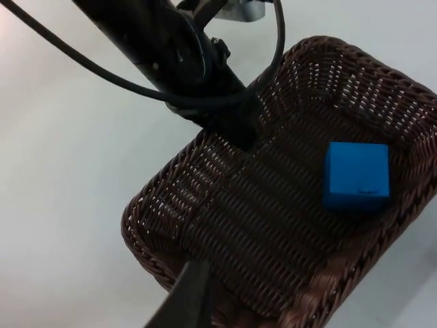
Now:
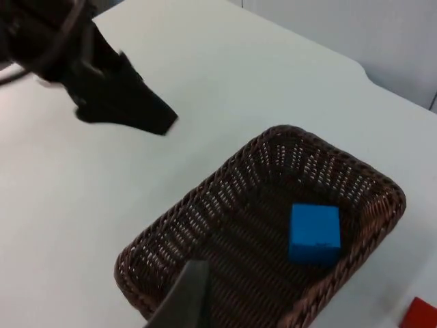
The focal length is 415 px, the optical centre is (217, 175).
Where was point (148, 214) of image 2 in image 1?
[157, 152]
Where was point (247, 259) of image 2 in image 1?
[273, 204]
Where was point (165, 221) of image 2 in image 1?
[176, 165]
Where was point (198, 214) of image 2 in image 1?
[215, 154]
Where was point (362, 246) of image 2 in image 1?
[416, 195]
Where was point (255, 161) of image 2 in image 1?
[281, 85]
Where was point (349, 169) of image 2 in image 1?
[401, 92]
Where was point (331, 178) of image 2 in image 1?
[377, 103]
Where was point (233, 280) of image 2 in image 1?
[257, 229]
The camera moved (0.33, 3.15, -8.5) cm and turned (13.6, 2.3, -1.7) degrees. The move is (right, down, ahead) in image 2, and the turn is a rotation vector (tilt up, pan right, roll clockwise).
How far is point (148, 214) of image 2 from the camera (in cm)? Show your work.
Match in image 1: (157, 152)
Lens distortion: small
Corrected for the turn = (157, 152) rotated by (-13.6, -2.3, 1.7) degrees = (138, 249)
Disparity in y = 249 - 214 = 35 px
Pixels from centre = 249 - 175 = 74 px
Depth = (focal length * move down - pixels from centre * move ahead) / disparity = (415 * 3.15 - 74 * (-8.5)) / 35 = (1307.25 - (-629)) / 35 = 1936.25 / 35 = 55.3 cm
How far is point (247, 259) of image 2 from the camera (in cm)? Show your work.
Match in image 1: (273, 204)
Lens distortion: small
Corrected for the turn = (273, 204) rotated by (-13.6, -2.3, 1.7) degrees = (256, 308)
Disparity in y = 308 - 259 = 49 px
Pixels from centre = 308 - 175 = 133 px
Depth = (focal length * move down - pixels from centre * move ahead) / disparity = (415 * 3.15 - 133 * (-8.5)) / 49 = (1307.25 - (-1130.5)) / 49 = 2437.75 / 49 = 49.8 cm
